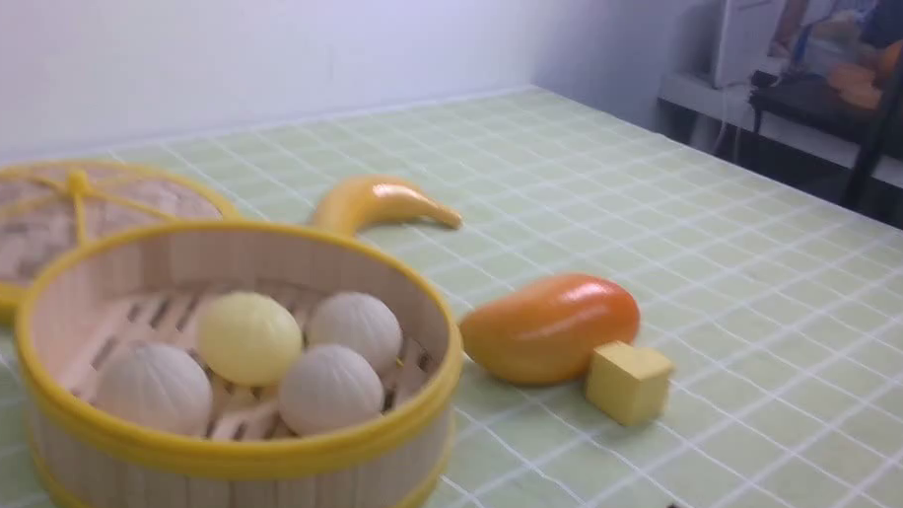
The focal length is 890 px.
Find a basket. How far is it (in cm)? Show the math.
Pixel: (244, 499)
Opposite edges: (29, 395), (451, 395)
Span in the image = 451 − 29 = 422 px
True span ≈ 19.0 cm
Distance = focal length × true span ÷ span in the image = 890 × 19.0 ÷ 422 = 40.1 cm
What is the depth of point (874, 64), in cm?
124.2
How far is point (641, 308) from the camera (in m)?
0.657
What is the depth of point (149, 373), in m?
0.405
